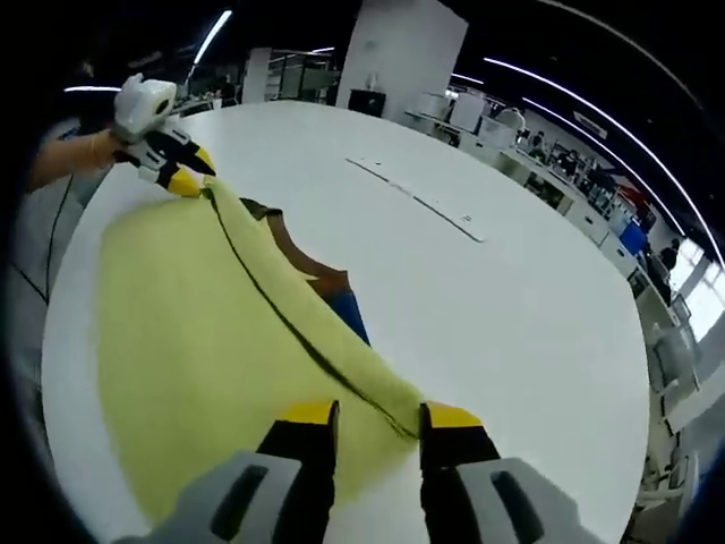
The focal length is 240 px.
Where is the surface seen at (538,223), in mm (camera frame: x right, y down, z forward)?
(366, -152, 428)

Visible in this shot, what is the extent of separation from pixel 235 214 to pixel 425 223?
0.721 feet

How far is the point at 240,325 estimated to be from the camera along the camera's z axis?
140 mm

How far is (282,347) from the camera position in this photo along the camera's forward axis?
0.14 metres

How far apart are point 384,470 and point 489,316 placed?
0.523 feet

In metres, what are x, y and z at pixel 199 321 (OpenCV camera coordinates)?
(-0.121, 0.020, 0.133)

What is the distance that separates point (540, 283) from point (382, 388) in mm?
264

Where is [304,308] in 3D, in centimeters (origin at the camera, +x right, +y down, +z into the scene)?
(-4.7, 1.1, 15.5)

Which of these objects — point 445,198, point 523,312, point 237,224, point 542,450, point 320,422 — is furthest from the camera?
point 445,198

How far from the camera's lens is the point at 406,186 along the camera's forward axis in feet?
1.16

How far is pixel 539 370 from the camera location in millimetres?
172

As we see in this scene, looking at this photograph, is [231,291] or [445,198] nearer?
[231,291]

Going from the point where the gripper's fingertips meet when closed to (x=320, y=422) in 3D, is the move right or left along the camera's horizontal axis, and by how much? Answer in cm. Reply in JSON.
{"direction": "left", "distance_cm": 3.3}

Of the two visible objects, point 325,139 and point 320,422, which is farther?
point 325,139

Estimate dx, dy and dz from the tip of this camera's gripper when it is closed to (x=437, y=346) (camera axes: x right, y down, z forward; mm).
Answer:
(36, -15, 43)

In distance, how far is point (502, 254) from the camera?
285mm

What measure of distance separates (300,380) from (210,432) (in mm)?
65

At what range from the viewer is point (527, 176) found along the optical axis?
338.9 centimetres

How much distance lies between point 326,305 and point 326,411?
3.17 inches

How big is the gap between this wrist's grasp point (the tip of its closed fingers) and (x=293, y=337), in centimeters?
7.0

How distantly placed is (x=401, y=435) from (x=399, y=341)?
2.64 inches

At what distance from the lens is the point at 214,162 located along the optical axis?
0.32 metres

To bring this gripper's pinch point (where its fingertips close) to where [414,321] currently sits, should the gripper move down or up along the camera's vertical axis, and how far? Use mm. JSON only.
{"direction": "up", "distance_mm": 33}

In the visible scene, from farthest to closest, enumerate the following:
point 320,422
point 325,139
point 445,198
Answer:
point 325,139, point 445,198, point 320,422

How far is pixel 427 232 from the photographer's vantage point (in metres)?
0.27

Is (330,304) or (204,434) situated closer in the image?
(204,434)

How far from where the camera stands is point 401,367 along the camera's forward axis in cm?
15.3
